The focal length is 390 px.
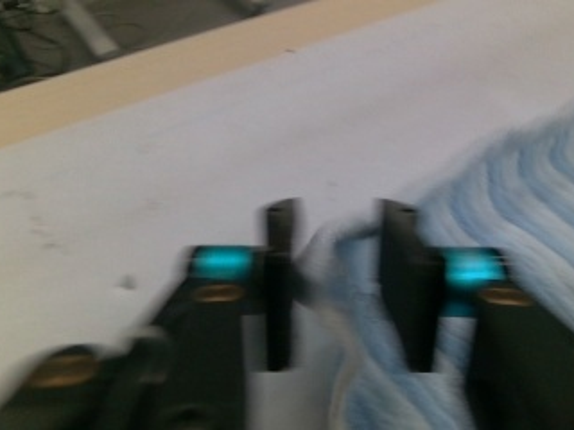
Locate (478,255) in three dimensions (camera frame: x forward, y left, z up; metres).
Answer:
(0.075, -0.037, -0.008)

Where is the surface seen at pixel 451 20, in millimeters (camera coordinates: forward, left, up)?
(233, -100, 119)

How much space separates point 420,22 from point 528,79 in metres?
0.073

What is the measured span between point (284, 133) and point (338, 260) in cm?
7.4

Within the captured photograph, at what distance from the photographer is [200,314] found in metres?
0.062

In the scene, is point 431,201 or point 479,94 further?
point 479,94

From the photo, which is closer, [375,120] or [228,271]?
[228,271]

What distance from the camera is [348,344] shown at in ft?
0.364

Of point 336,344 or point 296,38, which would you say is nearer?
point 336,344

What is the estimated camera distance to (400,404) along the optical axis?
107mm

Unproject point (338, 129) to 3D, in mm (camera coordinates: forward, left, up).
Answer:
(178, -24, 39)

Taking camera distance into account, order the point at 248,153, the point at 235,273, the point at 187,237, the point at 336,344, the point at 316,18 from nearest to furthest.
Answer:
the point at 235,273 < the point at 336,344 < the point at 187,237 < the point at 248,153 < the point at 316,18

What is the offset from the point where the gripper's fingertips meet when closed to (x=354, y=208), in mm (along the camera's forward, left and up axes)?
(39, -13, 10)

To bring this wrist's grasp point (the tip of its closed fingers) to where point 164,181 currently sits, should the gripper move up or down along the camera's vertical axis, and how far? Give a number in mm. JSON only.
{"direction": "up", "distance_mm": 21}

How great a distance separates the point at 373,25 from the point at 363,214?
5.52 inches

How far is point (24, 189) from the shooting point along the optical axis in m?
0.161

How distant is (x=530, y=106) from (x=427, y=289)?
159 mm

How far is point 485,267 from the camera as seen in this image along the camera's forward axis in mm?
72

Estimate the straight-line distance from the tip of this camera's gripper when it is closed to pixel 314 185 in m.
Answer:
0.050

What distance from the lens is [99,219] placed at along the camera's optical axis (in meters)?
0.151

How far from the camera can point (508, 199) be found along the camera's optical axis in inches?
6.02

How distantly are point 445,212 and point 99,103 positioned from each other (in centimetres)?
16.8

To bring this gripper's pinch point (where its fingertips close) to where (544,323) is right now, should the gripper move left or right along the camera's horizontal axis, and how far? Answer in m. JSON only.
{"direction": "right", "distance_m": 0.026}

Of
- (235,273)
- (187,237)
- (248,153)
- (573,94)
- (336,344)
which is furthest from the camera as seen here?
(573,94)

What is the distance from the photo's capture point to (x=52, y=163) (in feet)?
0.553

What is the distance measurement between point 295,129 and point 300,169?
0.080 feet

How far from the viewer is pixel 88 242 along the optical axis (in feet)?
0.476
